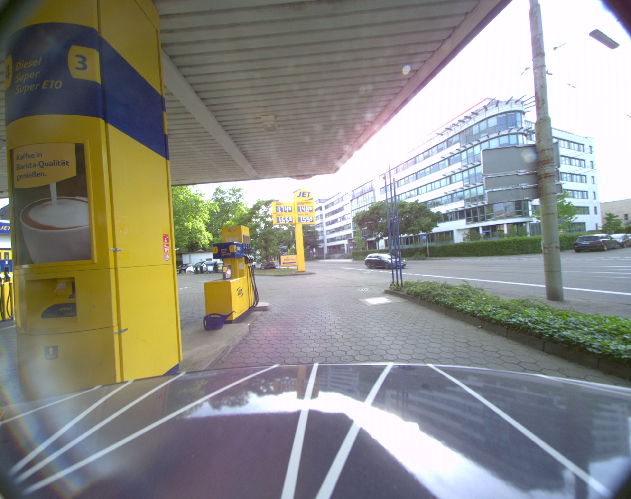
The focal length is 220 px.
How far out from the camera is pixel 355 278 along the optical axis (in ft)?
50.7

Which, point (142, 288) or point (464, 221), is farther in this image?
point (464, 221)

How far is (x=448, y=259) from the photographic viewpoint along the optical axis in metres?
26.6

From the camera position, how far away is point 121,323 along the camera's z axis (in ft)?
6.66

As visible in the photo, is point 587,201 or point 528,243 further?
point 587,201

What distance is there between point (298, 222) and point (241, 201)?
159 ft

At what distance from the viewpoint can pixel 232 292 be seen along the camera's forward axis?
4871 mm

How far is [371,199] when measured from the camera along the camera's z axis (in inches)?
2221

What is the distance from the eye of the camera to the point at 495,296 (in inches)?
302

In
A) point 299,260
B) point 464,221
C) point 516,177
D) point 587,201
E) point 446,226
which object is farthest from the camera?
point 587,201

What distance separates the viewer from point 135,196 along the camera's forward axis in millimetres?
2307

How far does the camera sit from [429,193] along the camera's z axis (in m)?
41.3

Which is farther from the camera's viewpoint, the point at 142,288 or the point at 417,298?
the point at 417,298

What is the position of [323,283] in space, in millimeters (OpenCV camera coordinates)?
(407, 1953, 13741)

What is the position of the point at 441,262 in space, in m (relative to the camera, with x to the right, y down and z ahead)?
(13.22, 1.08, 23.47)

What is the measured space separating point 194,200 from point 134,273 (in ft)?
125

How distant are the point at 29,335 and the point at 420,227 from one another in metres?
32.1

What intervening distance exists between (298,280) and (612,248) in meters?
30.9

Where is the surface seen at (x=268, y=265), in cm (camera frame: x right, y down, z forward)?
(-629, 172, 2900)

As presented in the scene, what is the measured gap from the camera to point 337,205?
245 feet

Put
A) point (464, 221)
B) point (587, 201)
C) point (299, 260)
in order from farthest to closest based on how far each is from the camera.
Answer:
point (587, 201)
point (464, 221)
point (299, 260)

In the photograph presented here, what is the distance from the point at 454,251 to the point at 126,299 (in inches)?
1321

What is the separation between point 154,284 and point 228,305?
2.27m
